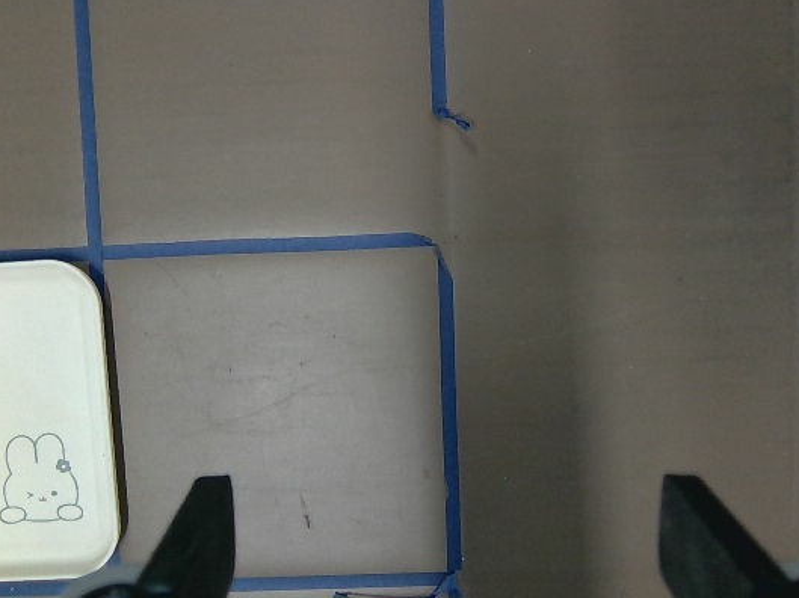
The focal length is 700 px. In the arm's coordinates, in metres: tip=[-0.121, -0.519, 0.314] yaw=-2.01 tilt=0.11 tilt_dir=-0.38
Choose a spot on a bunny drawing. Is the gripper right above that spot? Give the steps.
Bunny drawing: at (41, 493)
Going straight down, the gripper lands at: (425, 321)
Offset right in the image ≈ -0.271 m
Offset up in the image ≈ -0.117 m
Image right, in the arm's axes = (cos(yaw), sin(yaw)) = (cos(-2.01), sin(-2.01)) = (-0.425, -0.905)
Image up, in the arm's axes = (-sin(yaw), cos(yaw)) = (0.905, -0.425)
Move = offset right × image right + offset up × image up = -0.271 × (-0.425, -0.905) + (-0.117) × (0.905, -0.425) = (0.009, 0.295) m
Goal = tip + move = (-0.121, -0.519) + (0.009, 0.295) = (-0.112, -0.224) m
Length of the move = √(0.009² + 0.295²) = 0.295 m
Lined up (within 0.02 m)? 0.295 ≥ 0.02, so no
